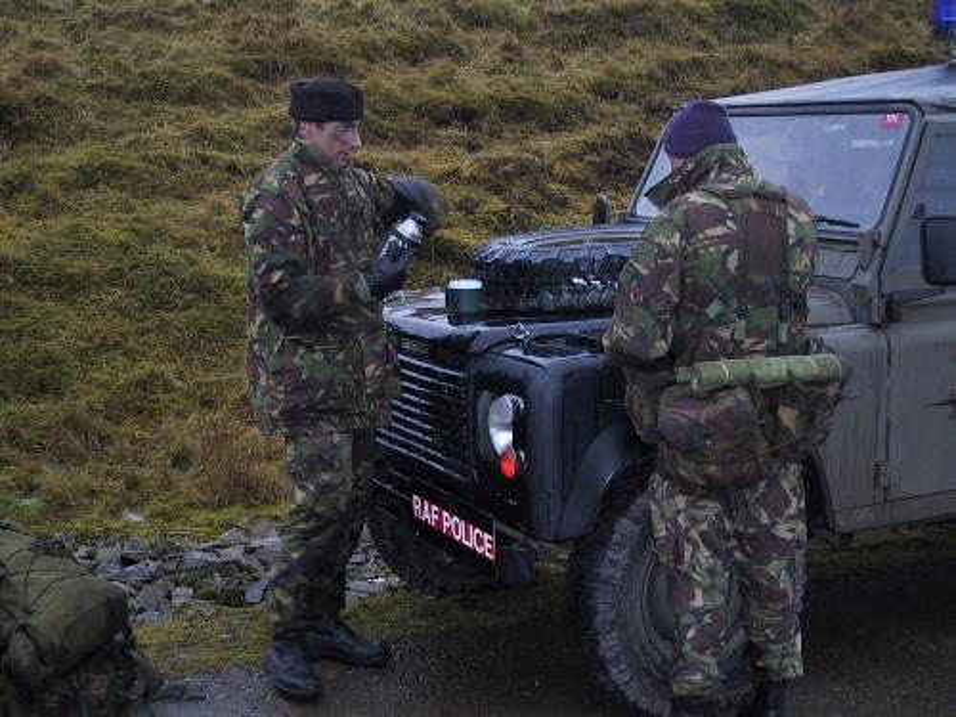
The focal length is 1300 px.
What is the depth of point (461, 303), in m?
4.395
